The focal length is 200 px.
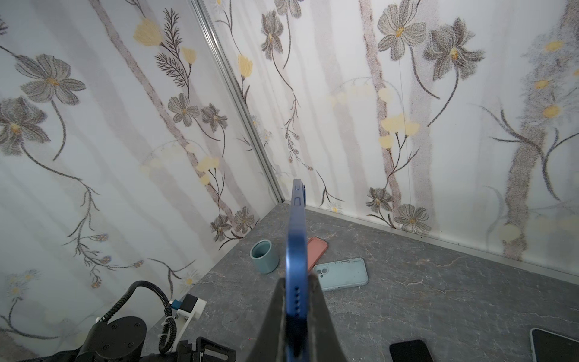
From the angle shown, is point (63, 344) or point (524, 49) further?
point (63, 344)

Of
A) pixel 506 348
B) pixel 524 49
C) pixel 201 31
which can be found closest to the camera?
pixel 524 49

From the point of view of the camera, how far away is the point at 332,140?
2.209 ft

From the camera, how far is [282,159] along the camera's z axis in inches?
34.91

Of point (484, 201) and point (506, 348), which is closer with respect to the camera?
point (506, 348)

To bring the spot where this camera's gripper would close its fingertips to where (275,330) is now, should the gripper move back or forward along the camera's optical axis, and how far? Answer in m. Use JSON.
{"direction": "back", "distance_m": 0.029}

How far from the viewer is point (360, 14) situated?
449 mm

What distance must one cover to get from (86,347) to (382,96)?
0.673m

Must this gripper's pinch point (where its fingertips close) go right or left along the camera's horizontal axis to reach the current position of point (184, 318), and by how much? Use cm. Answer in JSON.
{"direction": "left", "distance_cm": 22.3}

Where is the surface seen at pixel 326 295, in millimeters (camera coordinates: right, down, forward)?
(79, 305, 549)

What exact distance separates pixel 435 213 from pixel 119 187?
35.96 inches

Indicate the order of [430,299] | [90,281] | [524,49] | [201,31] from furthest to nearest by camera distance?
1. [201,31]
2. [90,281]
3. [430,299]
4. [524,49]

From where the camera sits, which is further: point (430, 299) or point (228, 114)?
point (228, 114)

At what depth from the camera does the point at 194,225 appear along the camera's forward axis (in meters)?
0.771

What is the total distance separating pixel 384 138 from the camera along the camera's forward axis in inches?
22.12

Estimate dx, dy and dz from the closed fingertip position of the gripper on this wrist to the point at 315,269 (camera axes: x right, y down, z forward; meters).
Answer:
(0.057, 0.221, 0.525)

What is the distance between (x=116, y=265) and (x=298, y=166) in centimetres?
66.3

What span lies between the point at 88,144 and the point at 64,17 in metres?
0.286

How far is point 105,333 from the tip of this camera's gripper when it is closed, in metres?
0.374

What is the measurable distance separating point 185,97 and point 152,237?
1.485 feet

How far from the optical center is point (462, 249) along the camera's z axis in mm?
531

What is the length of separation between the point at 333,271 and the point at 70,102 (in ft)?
2.664

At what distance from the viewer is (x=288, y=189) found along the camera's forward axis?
0.980 meters

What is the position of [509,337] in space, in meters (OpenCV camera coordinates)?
(0.386, 0.281, 0.372)

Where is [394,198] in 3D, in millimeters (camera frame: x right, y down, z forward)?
(301, 73, 634)

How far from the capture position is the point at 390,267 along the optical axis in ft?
1.817

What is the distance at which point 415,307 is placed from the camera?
46.0 cm
